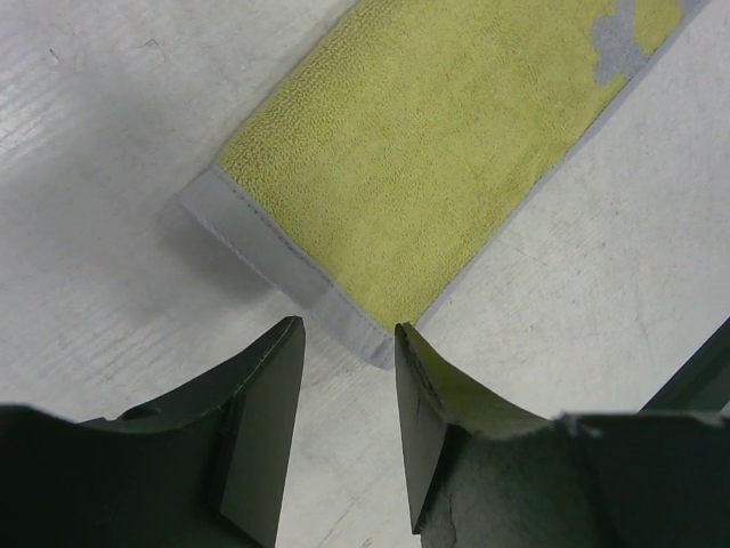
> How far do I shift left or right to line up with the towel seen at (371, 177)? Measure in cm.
My estimate is 0.7 cm right.
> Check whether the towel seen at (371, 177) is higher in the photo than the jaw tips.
Yes.
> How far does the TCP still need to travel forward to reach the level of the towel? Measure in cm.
It's 6.4 cm.
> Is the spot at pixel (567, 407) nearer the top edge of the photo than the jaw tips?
No.
